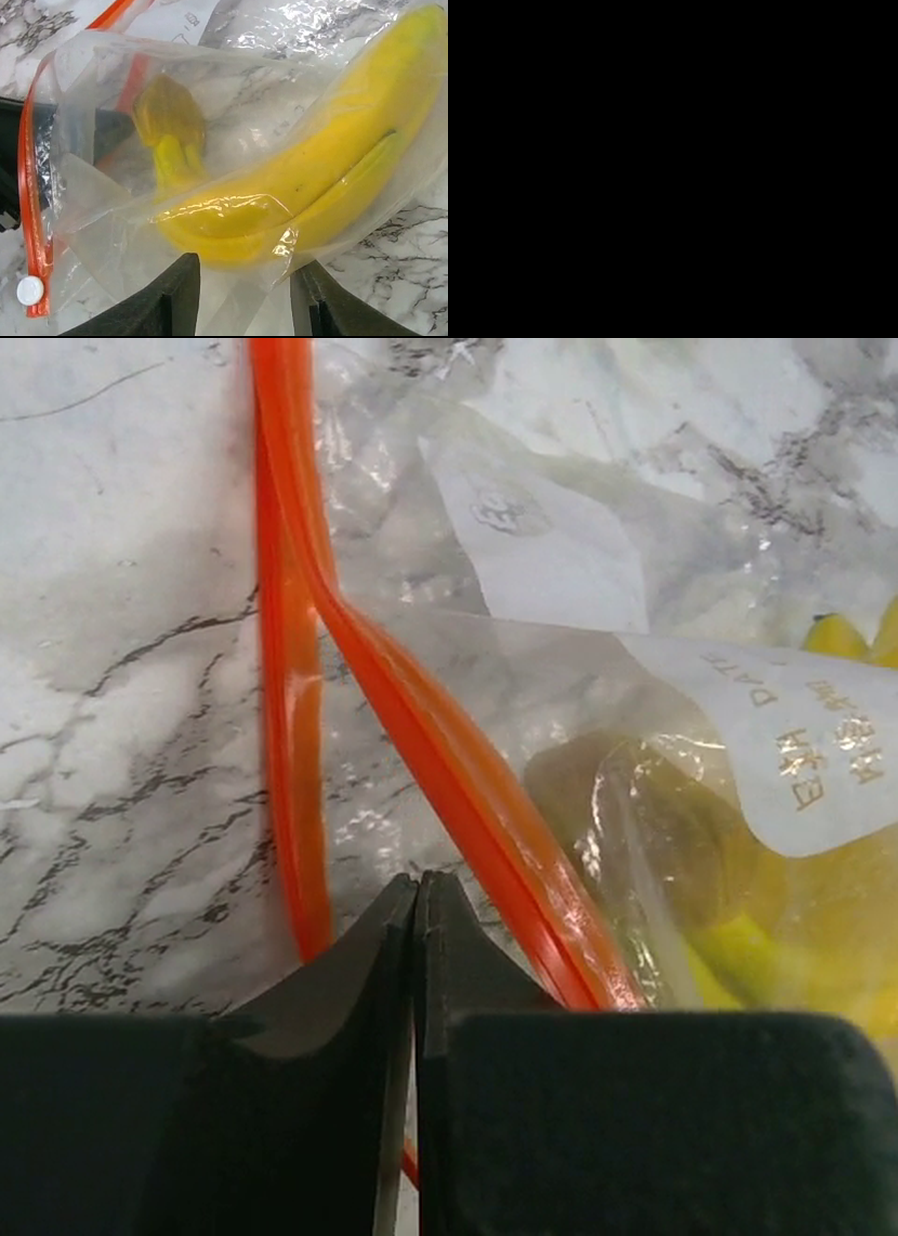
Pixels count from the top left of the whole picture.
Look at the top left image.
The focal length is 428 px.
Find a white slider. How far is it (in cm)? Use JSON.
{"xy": [28, 290], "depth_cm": 21.9}
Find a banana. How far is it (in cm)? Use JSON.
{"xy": [347, 142], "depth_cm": 16.8}
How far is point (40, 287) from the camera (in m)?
0.221
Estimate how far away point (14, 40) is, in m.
0.361
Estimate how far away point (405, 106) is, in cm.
17.8
